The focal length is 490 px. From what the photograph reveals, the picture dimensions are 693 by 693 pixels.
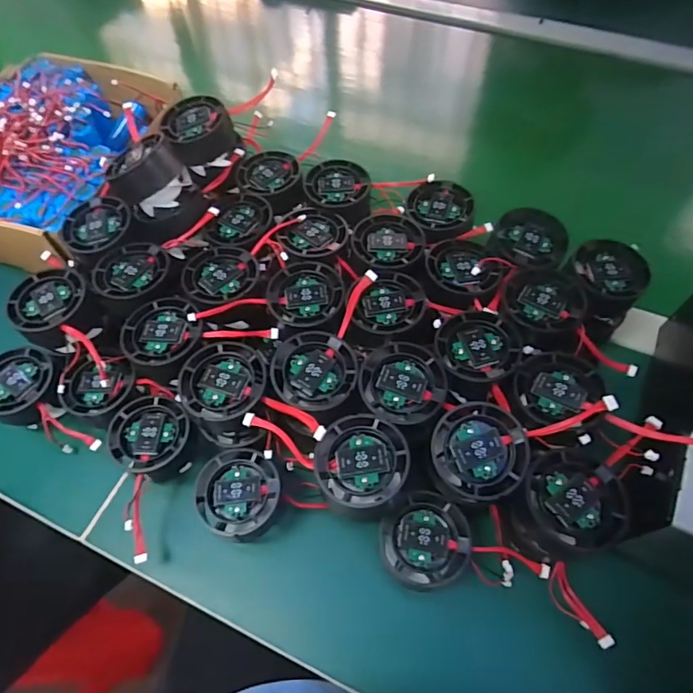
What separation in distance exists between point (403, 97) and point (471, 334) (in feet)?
6.891

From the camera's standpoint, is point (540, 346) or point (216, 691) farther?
point (216, 691)

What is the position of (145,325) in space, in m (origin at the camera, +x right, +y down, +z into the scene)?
(-0.133, -0.014, 0.326)

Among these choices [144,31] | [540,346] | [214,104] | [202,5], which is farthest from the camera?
[202,5]

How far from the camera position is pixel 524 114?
1.238m

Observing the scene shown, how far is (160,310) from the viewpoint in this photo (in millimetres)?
332

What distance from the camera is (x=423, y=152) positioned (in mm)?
2180

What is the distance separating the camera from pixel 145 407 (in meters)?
0.334

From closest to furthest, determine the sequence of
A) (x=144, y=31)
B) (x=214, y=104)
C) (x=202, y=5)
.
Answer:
(x=214, y=104) → (x=144, y=31) → (x=202, y=5)

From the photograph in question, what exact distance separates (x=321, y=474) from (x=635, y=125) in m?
0.955

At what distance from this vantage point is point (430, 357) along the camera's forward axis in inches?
11.99

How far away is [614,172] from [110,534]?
106.8 centimetres

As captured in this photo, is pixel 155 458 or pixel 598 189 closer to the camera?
pixel 155 458

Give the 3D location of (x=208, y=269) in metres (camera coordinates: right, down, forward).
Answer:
(-0.097, -0.054, 0.346)

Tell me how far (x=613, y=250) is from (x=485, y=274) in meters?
0.091

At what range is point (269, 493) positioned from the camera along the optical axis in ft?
0.994

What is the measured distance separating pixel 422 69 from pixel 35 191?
6.353ft

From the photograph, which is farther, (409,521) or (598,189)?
(598,189)

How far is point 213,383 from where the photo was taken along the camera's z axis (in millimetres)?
301

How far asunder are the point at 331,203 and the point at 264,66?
97.26 inches

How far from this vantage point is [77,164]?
0.415 metres

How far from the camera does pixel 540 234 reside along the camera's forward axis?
1.168 feet

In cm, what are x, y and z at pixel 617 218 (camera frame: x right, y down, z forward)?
(54.6, -25.6, 99.1)
